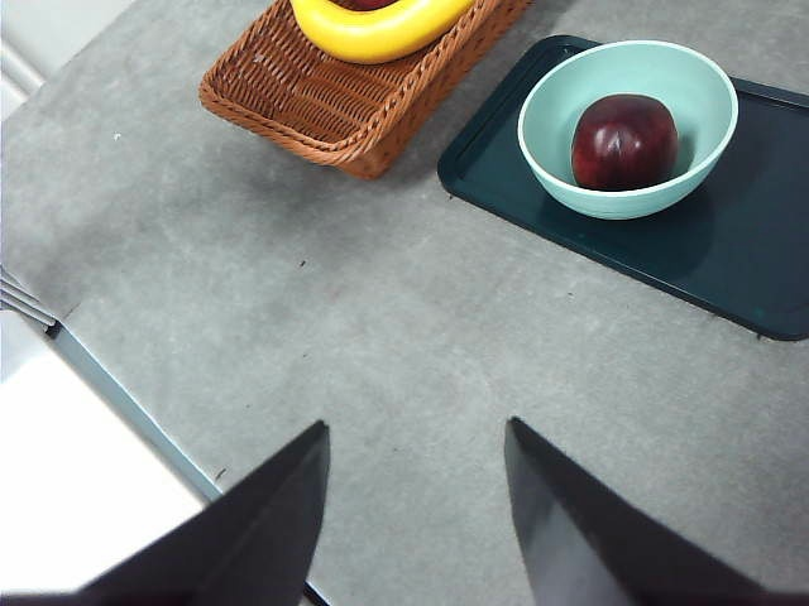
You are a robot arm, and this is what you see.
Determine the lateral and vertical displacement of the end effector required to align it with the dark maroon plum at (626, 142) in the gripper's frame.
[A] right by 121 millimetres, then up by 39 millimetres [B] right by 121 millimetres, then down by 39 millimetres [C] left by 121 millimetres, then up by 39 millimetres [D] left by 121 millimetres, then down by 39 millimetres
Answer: A
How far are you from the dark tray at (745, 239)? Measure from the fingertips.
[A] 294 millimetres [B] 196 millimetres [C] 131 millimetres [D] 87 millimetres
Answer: A
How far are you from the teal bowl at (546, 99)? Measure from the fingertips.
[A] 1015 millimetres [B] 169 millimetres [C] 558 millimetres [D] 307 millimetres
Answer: D
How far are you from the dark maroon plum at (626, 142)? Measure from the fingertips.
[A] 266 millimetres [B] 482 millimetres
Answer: A
